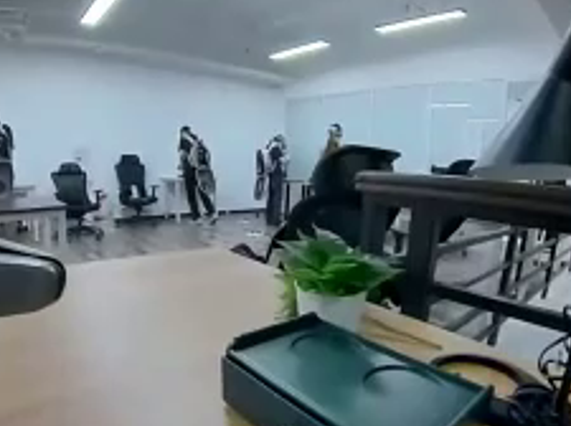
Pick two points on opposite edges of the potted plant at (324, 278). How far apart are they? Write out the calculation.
True span ≈ 13.8 cm
Edges: (280, 269), (372, 289)
Span in pixels = sqrt((372 - 280)^2 + (289 - 269)^2) = 94 px
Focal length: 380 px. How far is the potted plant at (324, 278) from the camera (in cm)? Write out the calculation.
Depth = focal length * true span / span in pixels = 380 * 13.8 / 94 = 55.8 cm
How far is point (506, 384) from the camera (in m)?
0.475
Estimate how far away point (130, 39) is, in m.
5.190
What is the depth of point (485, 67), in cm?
452.1
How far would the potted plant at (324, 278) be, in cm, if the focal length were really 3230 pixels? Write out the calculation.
Depth = focal length * true span / span in pixels = 3230 * 13.8 / 94 = 474.2 cm
